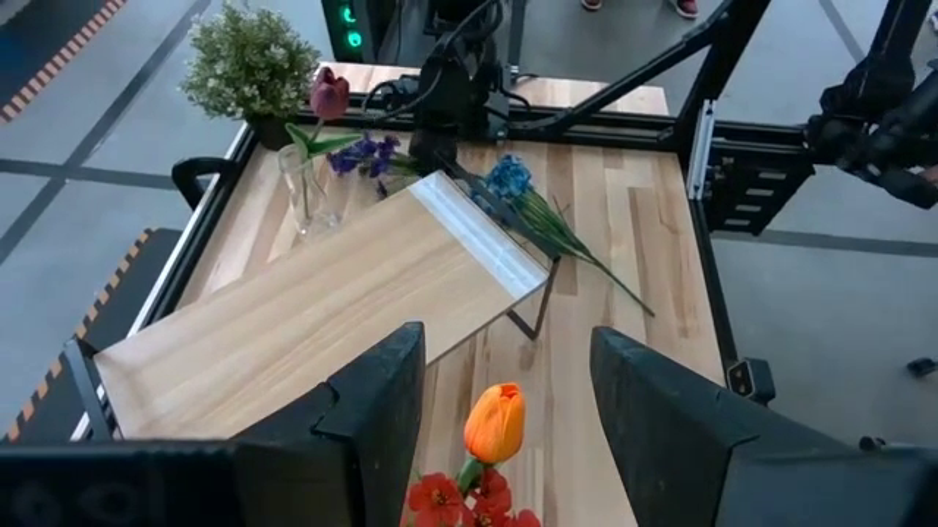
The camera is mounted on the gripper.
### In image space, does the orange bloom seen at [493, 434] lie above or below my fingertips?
below

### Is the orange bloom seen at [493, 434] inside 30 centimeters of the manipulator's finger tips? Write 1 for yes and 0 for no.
1

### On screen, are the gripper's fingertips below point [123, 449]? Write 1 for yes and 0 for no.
0

